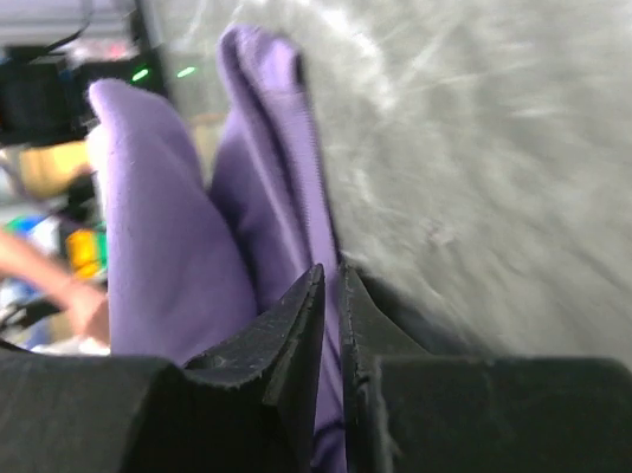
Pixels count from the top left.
Guess how far the lavender cloth at pixel column 162, row 234 is from the lens. Give it in inches. Digits only. -> 7.0
Give the 3D distance separating pixel column 58, row 115 and the lavender cloth at pixel column 162, row 234. Give it in inches. Digits only. -> 12.4
what is distance of pixel column 522, row 260 to the camera
Give it in inches. Digits only. -> 3.3
What's the depth to pixel column 13, row 141? Give it in inches. Digits only. -> 15.9
Estimate depth: pixel column 516, row 355. Give it in inches. Digits only. -> 3.6
